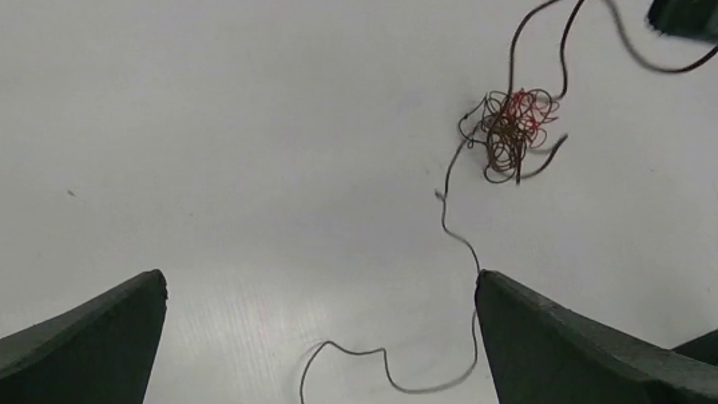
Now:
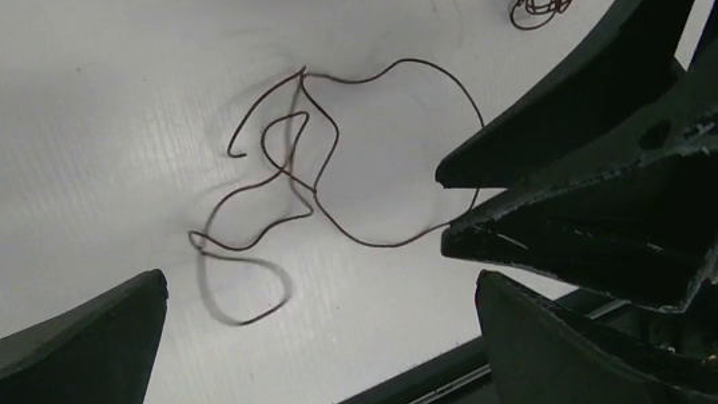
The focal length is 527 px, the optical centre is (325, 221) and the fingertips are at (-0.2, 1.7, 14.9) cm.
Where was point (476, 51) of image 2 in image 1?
[463, 199]
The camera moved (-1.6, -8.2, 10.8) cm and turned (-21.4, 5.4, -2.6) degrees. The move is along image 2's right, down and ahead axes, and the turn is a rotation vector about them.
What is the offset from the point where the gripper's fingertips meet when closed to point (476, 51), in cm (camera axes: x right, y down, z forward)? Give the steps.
Same point in image 1: (463, 199)
Lens distortion: small
With the camera's turn undone = (463, 199) rotated by (21.4, -5.4, 2.6) degrees = (426, -3)
Parallax in y = -3 − 51 = -54 px
Pixels from centre = -3 − 221 = -224 px
Depth = (focal length × move down − pixels from centre × move ahead) ÷ parallax = (527 × (-8.2) − (-224) × 10.8) ÷ (-54) = (-4321.4 − (-2419.2)) ÷ (-54) = -1902.2 ÷ (-54) = 35.2 cm
Right of the camera = (x − centre x) × depth ÷ focal length = (476 − 325) × 35.2 ÷ 527 = 10.1 cm
Down from the camera = (y − centre y) × depth ÷ focal length = (51 − 221) × 35.2 ÷ 527 = -11.4 cm
Offset = (right, down, depth) − fingertips = (10.1, -11.4, 35.2) − (-0.2, 1.7, 14.9) = (10.3, -13.1, 20.3) cm
Is that point where the fingertips would close? no
